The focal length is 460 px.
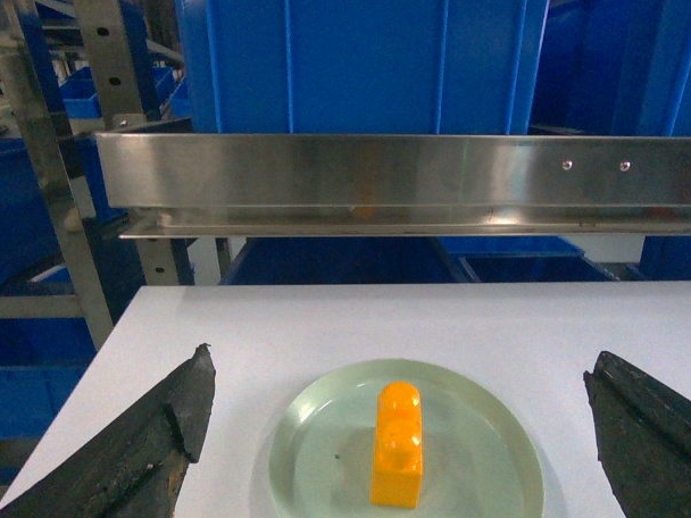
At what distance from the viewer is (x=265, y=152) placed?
428 mm

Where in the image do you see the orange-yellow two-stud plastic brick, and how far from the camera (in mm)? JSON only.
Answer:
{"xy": [399, 445], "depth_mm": 273}

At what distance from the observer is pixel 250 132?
427 millimetres

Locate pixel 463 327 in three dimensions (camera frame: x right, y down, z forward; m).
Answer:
(0.119, 0.070, 0.461)

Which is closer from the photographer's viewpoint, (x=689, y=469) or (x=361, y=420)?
(x=689, y=469)

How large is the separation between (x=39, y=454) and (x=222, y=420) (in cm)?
12.6

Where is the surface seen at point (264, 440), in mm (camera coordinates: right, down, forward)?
(-60, 133, 333)

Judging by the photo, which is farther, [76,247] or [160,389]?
[76,247]

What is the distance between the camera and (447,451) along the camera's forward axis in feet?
1.06

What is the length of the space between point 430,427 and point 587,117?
0.39 m

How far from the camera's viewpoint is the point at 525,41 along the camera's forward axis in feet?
1.31

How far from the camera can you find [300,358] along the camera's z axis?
417mm

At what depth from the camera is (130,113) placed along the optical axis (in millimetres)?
553

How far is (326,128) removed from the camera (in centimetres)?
42.5

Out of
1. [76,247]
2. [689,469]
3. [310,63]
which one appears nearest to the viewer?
[689,469]

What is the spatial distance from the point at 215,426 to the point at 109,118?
403 mm

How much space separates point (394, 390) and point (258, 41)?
1.016 feet

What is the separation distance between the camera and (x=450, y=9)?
1.268ft
